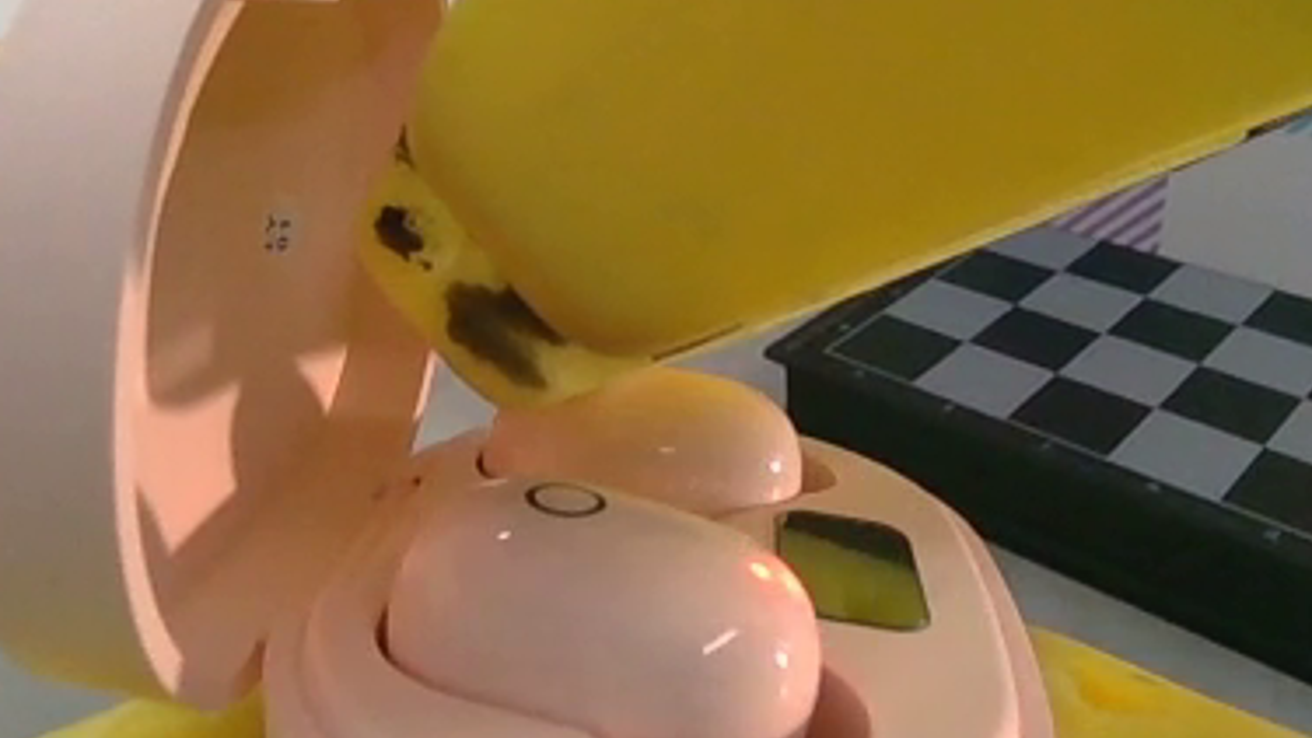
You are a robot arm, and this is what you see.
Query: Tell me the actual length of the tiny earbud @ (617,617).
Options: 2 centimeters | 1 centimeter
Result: 2 centimeters
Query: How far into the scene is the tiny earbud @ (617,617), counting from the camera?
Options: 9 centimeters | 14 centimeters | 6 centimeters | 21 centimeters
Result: 6 centimeters
